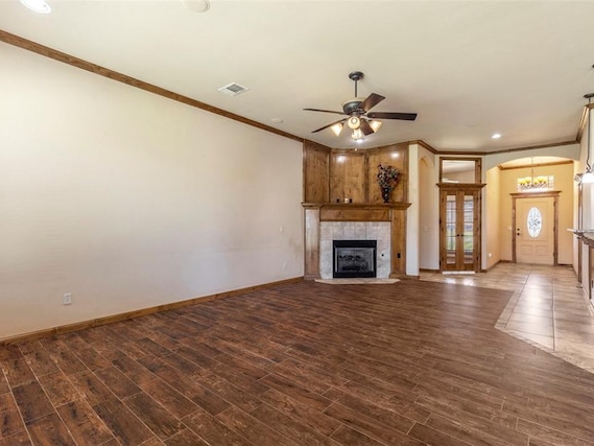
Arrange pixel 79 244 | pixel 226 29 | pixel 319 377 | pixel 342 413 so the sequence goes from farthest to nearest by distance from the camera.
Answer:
pixel 79 244 → pixel 226 29 → pixel 319 377 → pixel 342 413

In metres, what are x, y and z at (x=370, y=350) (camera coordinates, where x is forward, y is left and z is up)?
(2.95, -0.72, -1.26)

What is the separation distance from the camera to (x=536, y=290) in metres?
5.59

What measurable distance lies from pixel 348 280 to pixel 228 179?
3.41 m

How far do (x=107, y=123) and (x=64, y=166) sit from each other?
0.73 metres

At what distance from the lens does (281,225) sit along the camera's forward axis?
6152 mm

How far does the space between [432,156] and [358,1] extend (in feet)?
19.7

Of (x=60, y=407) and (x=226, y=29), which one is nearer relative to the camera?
(x=60, y=407)

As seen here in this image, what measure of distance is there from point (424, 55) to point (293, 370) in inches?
139

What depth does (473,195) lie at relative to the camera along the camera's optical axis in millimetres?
7840

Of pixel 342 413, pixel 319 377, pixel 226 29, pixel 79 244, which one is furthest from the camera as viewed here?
pixel 79 244

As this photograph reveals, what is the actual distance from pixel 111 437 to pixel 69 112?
339cm

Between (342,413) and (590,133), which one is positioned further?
(590,133)

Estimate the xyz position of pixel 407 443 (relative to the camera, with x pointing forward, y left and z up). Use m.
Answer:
(1.70, -0.63, -1.26)

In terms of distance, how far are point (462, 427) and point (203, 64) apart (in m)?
4.21

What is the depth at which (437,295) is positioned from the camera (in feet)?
17.2

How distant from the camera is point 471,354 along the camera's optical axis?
9.34ft

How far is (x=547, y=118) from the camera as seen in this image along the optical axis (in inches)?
207

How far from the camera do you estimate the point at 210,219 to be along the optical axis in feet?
15.9

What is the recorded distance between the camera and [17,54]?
3.10 metres

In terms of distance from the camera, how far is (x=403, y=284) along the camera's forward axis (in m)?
6.17

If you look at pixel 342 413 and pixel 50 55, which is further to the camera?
pixel 50 55

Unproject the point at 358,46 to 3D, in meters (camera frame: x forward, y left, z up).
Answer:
(3.17, -0.65, 1.87)
